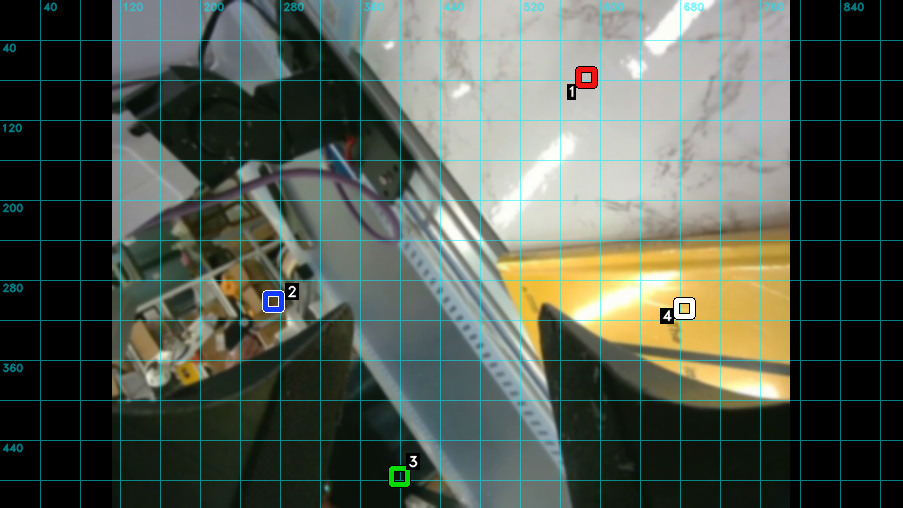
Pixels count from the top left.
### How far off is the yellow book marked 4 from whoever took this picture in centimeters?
19.1

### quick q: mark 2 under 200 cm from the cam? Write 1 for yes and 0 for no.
0

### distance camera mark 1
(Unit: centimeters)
19.0

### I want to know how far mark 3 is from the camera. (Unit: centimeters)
96.1

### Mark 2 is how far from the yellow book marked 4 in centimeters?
346.2

